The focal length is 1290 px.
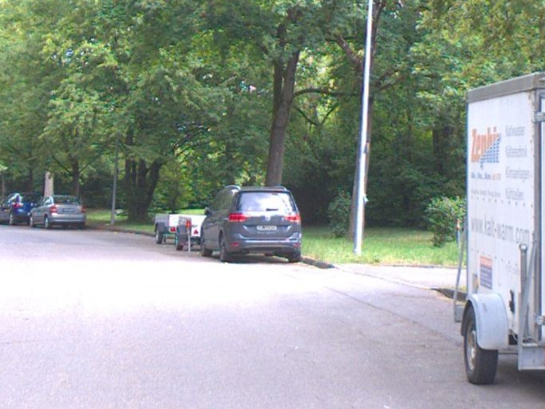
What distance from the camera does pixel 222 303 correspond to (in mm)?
16838

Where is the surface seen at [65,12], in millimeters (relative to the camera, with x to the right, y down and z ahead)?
(-9155, -8117, 57564)

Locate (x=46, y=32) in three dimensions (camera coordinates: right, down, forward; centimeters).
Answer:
(-1003, -728, 5761)

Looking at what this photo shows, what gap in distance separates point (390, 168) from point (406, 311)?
3952 centimetres

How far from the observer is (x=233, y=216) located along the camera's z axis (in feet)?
92.7

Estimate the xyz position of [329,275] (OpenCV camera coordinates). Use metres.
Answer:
(1.00, 1.19, 22.59)

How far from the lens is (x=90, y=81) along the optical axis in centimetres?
5327

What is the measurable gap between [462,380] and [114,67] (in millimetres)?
44734

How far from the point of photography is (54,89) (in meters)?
56.1

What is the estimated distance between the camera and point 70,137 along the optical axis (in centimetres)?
6359

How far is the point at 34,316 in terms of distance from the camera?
50.2 ft

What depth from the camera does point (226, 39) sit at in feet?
130

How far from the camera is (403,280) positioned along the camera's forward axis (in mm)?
20889

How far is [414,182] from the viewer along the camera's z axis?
55.1 m
